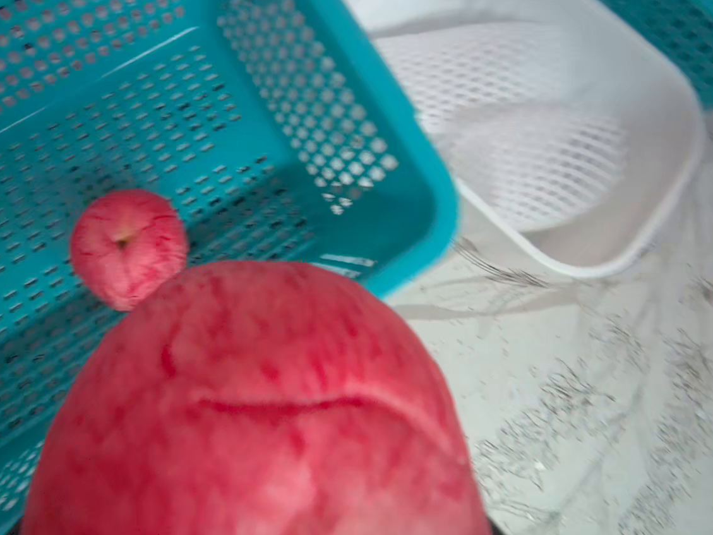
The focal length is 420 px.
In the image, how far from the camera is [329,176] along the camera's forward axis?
0.932 ft

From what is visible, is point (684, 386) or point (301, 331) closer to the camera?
point (301, 331)

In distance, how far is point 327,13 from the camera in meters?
0.221

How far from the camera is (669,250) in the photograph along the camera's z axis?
386 mm

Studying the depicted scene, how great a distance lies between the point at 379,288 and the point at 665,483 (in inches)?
10.83

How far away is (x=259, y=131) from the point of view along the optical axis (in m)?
0.303

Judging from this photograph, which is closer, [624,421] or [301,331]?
[301,331]

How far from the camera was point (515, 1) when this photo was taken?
1.113 ft

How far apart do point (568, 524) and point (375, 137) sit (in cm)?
27.5

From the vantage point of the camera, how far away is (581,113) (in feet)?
1.026

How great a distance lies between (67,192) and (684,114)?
0.413 meters

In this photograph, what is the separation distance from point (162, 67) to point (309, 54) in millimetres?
130

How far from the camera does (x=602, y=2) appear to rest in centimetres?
33.5

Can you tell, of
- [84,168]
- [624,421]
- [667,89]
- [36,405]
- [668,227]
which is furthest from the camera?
[668,227]

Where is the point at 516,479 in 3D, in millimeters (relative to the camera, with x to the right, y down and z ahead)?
(101, 131, 330)

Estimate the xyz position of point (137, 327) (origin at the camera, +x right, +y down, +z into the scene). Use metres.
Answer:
(-0.033, 0.009, 0.060)

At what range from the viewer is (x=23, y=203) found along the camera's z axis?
252 millimetres

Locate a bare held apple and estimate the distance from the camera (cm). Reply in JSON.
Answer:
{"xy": [255, 449], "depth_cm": 5.1}
